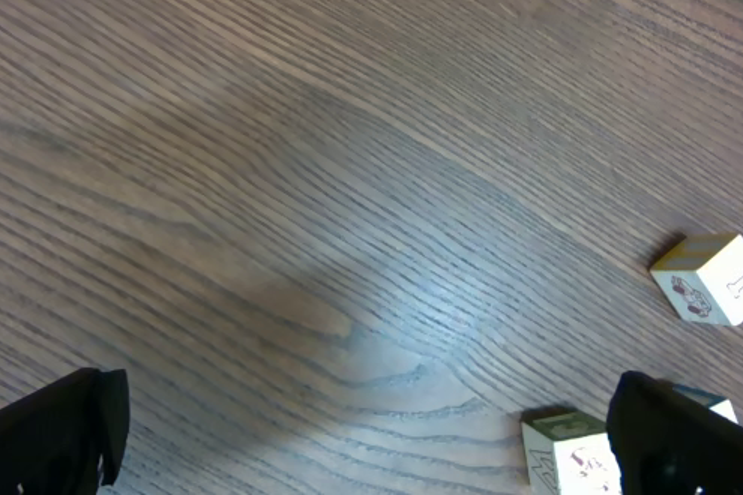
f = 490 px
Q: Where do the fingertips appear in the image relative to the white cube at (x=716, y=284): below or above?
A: Below.
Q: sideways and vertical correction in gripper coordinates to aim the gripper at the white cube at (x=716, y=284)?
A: 16.2 centimetres to the right / 4.4 centimetres down.
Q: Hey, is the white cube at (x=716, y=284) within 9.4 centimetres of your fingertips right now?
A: No.
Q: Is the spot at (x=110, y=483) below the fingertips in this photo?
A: Yes.
